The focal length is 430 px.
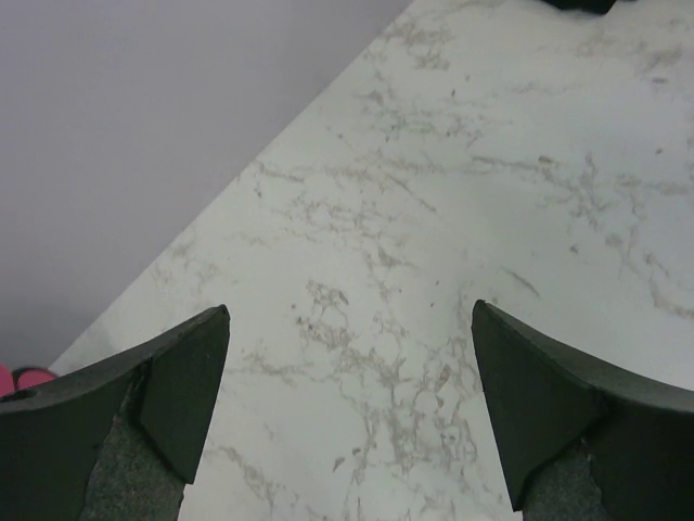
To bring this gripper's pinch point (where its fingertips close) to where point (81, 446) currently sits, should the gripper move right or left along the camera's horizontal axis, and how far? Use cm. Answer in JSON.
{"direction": "left", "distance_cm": 4.3}

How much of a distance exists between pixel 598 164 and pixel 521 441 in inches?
14.89

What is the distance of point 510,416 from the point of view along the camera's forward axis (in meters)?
0.11

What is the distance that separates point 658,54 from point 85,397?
1.782 feet

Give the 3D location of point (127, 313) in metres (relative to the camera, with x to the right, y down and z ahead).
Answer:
(-0.318, 0.071, 0.594)

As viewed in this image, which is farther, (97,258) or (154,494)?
(97,258)

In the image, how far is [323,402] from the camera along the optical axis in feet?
1.40

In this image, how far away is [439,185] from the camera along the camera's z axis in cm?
46.6

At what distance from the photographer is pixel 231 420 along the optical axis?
461 millimetres

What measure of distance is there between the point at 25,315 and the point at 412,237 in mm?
511

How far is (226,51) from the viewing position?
1.609ft

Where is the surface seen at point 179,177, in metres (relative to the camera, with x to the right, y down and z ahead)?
(-0.229, -0.112, 0.559)

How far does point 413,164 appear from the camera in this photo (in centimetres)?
49.0

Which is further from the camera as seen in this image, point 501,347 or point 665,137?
point 665,137

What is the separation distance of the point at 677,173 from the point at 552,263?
0.432ft

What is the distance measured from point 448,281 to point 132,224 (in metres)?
0.42

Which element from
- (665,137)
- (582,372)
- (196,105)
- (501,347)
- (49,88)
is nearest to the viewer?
(582,372)

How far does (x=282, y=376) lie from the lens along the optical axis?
45.7 cm

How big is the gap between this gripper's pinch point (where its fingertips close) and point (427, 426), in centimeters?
27.1

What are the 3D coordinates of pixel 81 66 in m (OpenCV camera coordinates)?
(-0.268, -0.194, 0.416)

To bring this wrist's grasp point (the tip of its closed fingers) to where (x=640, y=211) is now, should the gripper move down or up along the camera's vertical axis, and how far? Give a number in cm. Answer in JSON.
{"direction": "up", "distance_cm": 6.4}

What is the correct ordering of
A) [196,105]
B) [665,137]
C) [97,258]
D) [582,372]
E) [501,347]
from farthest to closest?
[97,258]
[196,105]
[665,137]
[501,347]
[582,372]

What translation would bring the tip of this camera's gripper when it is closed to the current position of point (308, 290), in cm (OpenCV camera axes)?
(-4.9, 1.3, 33.5)

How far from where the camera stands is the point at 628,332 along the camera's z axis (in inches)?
13.44

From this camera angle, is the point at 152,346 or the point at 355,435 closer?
the point at 152,346

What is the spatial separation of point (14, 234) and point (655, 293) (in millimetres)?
651

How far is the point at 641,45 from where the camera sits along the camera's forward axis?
430 mm
